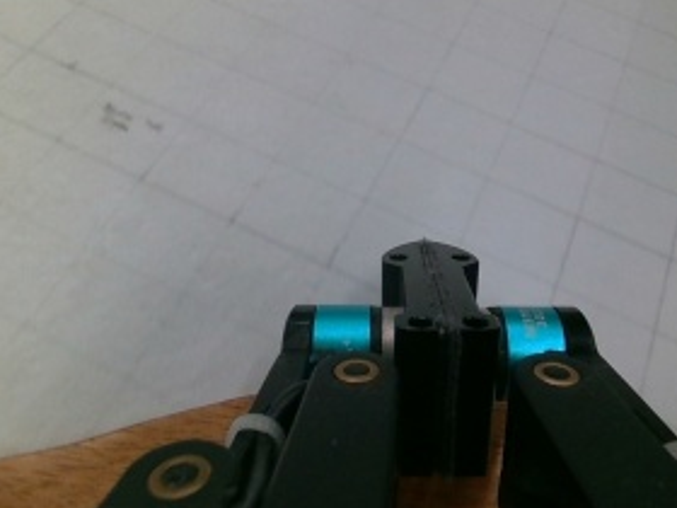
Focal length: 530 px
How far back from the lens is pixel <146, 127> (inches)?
5.2 inches
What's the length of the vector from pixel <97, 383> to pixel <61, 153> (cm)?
5.6 centimeters
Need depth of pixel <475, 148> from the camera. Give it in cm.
13.3 centimeters
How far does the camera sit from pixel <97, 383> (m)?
0.104 meters
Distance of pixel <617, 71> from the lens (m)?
0.148 meters
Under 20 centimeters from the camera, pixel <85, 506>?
yes
